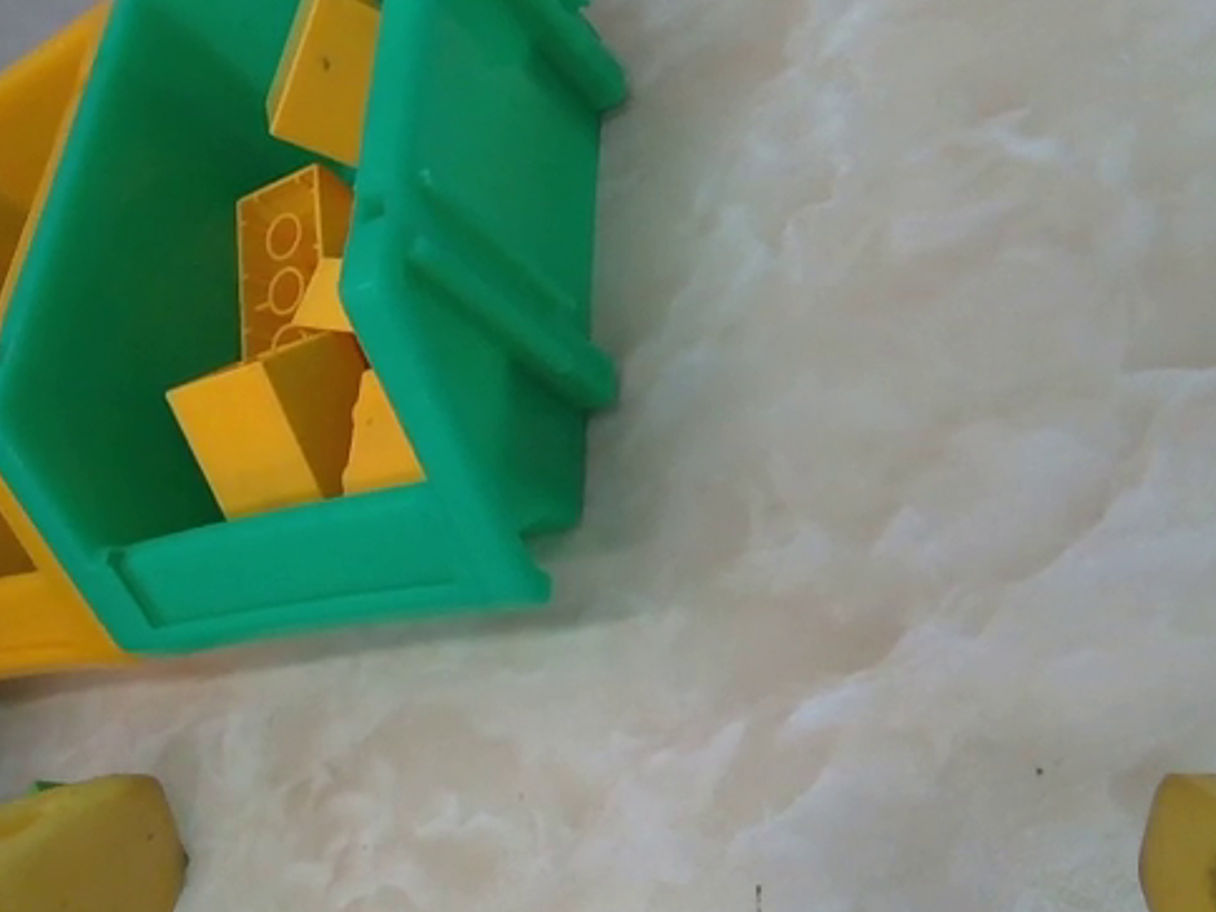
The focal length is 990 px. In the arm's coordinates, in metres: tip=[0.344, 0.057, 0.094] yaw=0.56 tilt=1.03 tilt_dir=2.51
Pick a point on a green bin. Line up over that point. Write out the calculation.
Green bin: at (443, 340)
Spot straight below the gripper: (937, 874)
Error right in the image ≈ -0.055 m
Error up in the image ≈ 0.085 m
Image right, in the arm's axes = (cos(yaw), sin(yaw)) = (cos(0.56), sin(0.56)) = (0.847, 0.531)
Image up, in the arm's axes = (-sin(yaw), cos(yaw)) = (-0.531, 0.847)
Move = error right · image right + error up · image up = -0.055 · (0.847, 0.531) + 0.085 · (-0.531, 0.847) = (-0.092, 0.043) m
Target = tip + move = (0.344, 0.057) + (-0.092, 0.043) = (0.252, 0.100) m
Length of the move = √((-0.092)² + 0.043²) = 0.102 m
Lined up already (within 0.02 m)? 0.102 ≥ 0.02, so no
